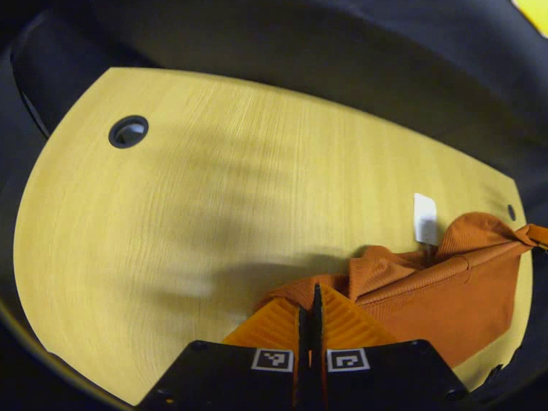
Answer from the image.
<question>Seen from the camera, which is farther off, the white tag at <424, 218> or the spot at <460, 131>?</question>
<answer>the spot at <460, 131></answer>
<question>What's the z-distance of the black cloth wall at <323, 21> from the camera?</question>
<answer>0.18m</answer>
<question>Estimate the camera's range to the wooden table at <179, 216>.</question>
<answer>0.22m</answer>
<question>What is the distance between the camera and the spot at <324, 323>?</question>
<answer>0.10m</answer>
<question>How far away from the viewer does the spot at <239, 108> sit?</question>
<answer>0.29m</answer>
